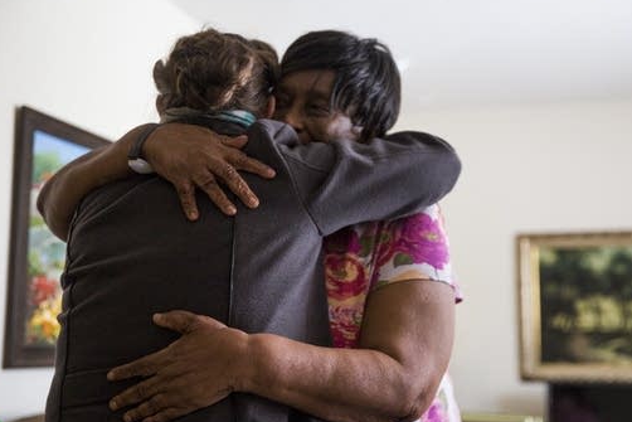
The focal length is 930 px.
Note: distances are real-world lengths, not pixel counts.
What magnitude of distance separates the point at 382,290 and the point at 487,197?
16.1 feet

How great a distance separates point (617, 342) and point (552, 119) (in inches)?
57.3

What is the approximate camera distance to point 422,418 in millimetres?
1256

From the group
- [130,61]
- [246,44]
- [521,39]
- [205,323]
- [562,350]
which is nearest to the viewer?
[205,323]

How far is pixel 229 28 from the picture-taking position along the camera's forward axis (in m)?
4.77

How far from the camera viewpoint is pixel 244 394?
3.46ft

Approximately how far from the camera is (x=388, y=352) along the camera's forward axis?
3.65 feet

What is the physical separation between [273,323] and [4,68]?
2.42 metres

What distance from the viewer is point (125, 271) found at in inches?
43.7

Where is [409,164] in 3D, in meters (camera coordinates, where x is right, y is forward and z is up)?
(0.12, 1.19, 0.06)

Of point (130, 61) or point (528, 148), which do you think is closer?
point (130, 61)

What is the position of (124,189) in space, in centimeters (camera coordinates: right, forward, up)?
(-25, 120, 3)

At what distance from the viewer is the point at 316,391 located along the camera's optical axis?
1.06 m

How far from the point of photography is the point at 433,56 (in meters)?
5.12

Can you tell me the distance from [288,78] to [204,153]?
1.19 feet

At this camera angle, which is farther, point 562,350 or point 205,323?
point 562,350

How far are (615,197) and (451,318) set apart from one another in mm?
4916

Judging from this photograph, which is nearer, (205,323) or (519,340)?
(205,323)

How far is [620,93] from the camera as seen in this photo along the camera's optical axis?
578 centimetres

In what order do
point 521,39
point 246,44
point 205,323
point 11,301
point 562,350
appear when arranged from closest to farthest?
1. point 205,323
2. point 246,44
3. point 11,301
4. point 521,39
5. point 562,350

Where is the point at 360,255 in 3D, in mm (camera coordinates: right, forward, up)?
(60, 1241, -59)

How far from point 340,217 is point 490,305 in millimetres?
4944

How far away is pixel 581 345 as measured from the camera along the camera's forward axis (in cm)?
569
